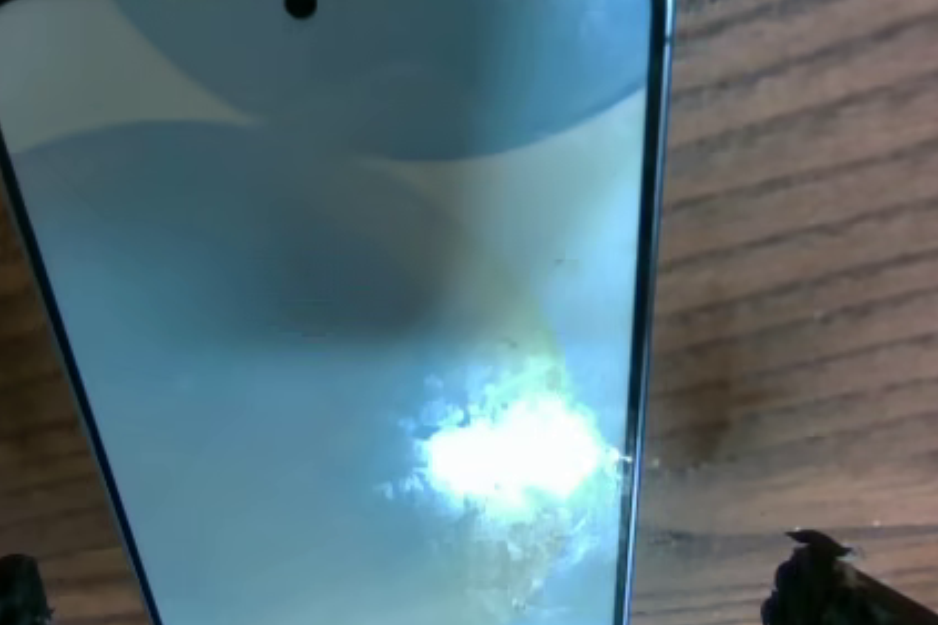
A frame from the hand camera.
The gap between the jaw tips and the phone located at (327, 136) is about 5.9 centimeters.
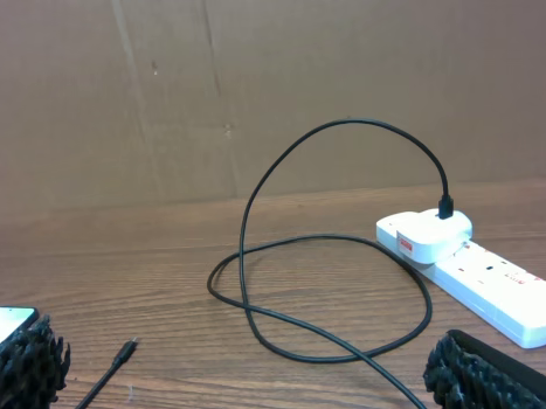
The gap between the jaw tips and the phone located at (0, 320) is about 44.8 centimeters.
